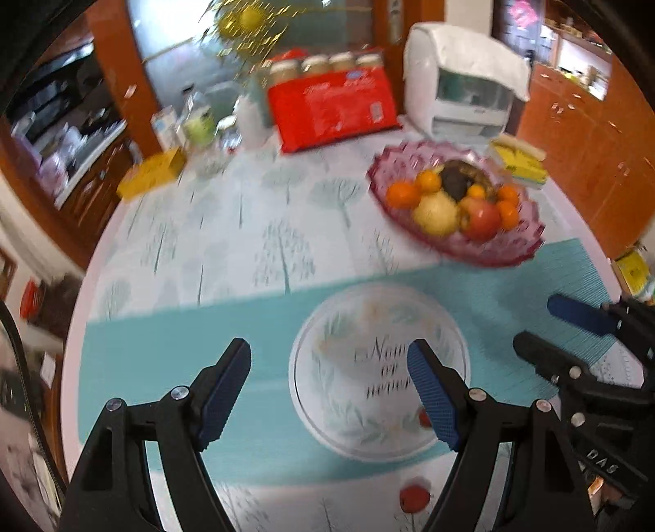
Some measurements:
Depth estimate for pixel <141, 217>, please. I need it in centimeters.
43.9
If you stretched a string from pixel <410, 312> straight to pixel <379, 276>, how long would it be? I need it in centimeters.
6.1
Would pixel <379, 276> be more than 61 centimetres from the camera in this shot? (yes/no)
no
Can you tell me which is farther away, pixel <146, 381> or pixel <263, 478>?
pixel <146, 381>
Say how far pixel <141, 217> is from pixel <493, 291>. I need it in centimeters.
67.4
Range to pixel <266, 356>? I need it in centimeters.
27.0
